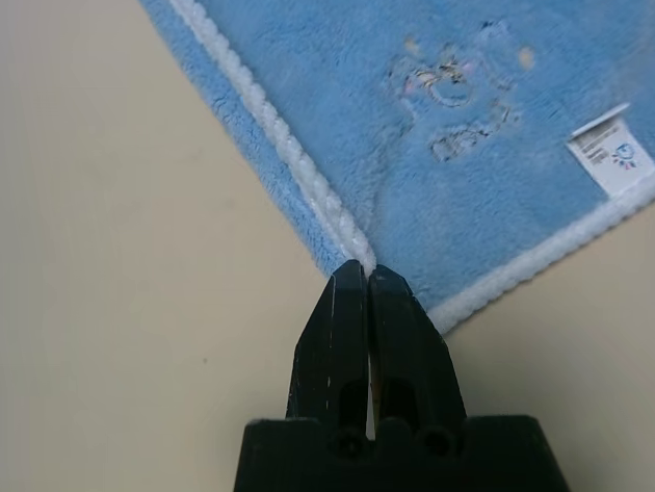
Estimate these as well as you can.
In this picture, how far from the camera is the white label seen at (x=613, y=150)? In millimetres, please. ~146 millimetres
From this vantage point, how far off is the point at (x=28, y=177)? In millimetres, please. ~145 millimetres
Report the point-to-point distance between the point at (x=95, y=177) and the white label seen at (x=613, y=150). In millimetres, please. ~185 millimetres
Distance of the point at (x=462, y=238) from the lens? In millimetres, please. ~136 millimetres
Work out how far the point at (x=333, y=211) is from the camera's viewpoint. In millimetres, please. ~134 millimetres
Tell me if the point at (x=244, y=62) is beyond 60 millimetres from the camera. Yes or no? yes
